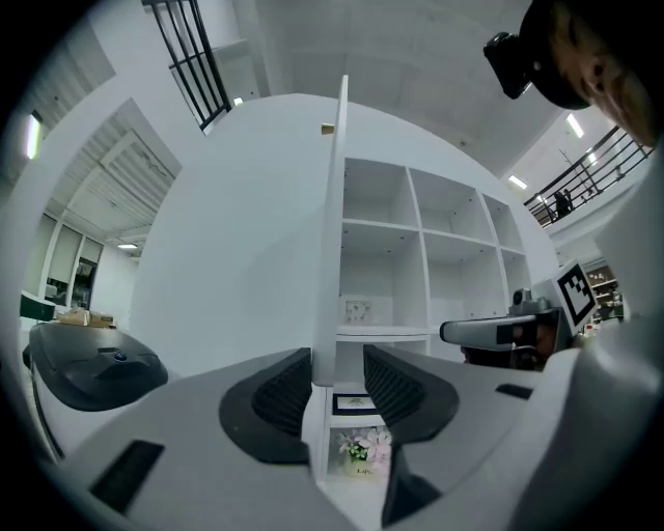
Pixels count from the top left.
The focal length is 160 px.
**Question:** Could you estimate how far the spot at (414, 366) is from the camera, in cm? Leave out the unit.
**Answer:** 7.0

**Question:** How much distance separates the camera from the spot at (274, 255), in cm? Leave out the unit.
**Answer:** 59.8

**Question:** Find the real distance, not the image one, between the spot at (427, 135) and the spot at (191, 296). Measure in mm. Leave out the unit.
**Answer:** 2075

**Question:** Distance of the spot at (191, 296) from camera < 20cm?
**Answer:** nope

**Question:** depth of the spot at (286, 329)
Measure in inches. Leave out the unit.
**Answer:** 20.9

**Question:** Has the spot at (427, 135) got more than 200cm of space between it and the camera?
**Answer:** nope

